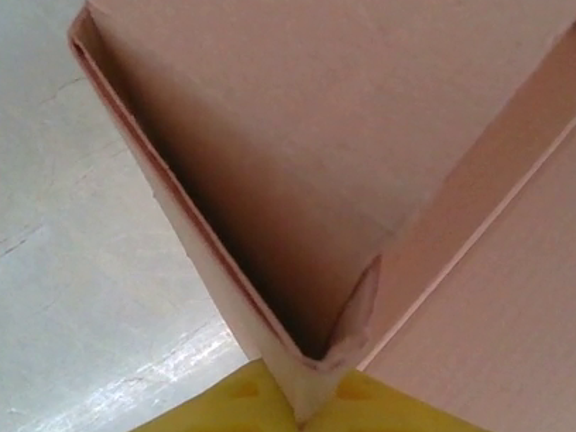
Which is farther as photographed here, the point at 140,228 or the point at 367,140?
the point at 140,228

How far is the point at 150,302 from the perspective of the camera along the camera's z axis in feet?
0.799

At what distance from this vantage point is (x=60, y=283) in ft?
0.724

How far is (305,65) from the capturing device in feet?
0.227

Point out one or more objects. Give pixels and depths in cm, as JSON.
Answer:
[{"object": "paper box", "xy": [321, 86], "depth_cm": 6.8}]

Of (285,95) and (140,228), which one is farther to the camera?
(140,228)

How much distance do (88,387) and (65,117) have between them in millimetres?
111

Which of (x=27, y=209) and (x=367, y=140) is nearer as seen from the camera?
(x=367, y=140)

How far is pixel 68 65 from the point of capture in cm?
20.7

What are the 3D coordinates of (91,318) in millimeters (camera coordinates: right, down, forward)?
(-81, 42, 230)

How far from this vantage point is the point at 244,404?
0.077 metres

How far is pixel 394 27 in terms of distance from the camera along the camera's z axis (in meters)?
0.072

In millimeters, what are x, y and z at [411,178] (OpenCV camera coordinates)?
(14, -4, 63)

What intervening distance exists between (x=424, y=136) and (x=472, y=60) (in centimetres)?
1.4

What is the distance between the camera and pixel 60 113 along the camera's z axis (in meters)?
0.208

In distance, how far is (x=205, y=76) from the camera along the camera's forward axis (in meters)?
0.068

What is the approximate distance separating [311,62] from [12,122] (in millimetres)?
167

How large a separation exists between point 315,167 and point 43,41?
0.576ft
